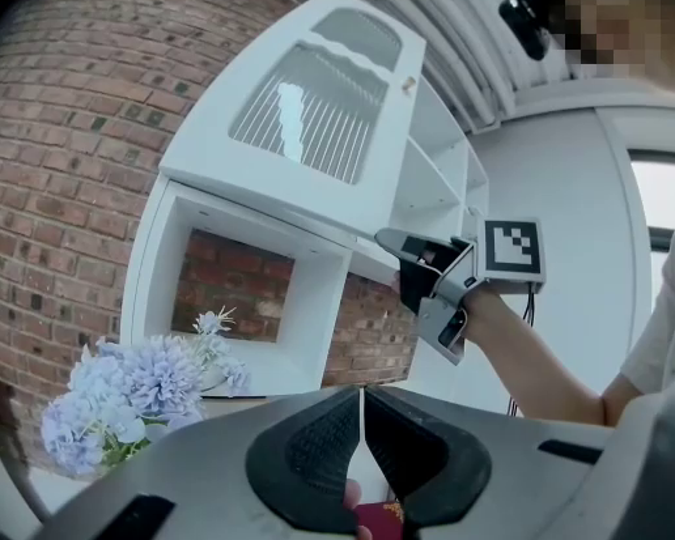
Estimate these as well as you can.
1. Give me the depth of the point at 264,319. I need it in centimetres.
In this image, the depth of the point at 264,319 is roughly 54.4 centimetres.
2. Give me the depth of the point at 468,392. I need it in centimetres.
By my estimate, the point at 468,392 is 77.3 centimetres from the camera.
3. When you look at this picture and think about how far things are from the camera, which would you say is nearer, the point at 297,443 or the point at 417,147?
Between the point at 297,443 and the point at 417,147, the one more in the foreground is the point at 297,443.
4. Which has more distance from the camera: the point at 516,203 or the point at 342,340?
Comparing the point at 516,203 and the point at 342,340, the more distant object is the point at 516,203.
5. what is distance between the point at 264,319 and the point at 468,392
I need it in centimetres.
From the point at 264,319 to the point at 468,392 it is 104.0 centimetres.
